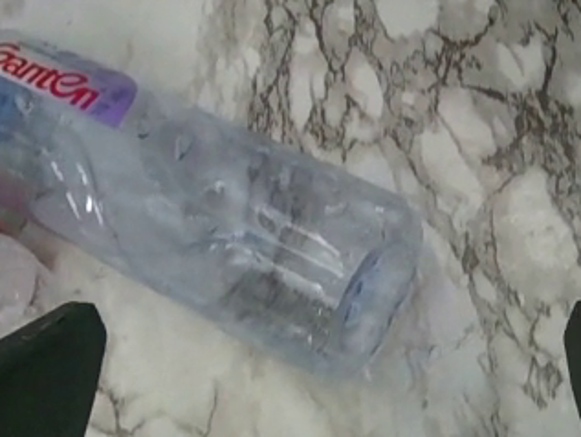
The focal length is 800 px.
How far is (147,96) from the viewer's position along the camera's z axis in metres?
0.238

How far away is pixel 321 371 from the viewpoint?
23.4 centimetres

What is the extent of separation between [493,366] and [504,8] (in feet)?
0.381

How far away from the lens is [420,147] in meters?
0.252

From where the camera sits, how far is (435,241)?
241 millimetres

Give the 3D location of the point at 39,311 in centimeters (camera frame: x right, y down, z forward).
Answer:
(-8.5, 3.2, 27.9)

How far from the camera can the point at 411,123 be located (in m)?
0.255

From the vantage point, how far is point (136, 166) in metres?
0.232

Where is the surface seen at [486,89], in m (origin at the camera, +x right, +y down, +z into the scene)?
(0.063, -0.041, 0.249)

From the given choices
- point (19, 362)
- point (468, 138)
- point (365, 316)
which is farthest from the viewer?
point (468, 138)

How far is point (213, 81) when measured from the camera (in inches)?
11.32

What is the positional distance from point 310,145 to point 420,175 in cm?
4.0

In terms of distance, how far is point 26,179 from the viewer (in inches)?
9.72

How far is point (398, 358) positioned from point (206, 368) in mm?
63

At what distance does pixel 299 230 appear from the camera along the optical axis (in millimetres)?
227

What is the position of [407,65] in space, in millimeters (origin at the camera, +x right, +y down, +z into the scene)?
(39, -51, 262)

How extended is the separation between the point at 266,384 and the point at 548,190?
0.345ft

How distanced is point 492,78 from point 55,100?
0.133m

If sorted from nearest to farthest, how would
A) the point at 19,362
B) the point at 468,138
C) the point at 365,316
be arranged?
the point at 19,362 → the point at 365,316 → the point at 468,138

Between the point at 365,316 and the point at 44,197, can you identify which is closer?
the point at 365,316

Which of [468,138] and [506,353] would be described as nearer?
[506,353]

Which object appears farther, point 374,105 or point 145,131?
point 374,105

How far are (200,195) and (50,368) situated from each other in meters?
0.107
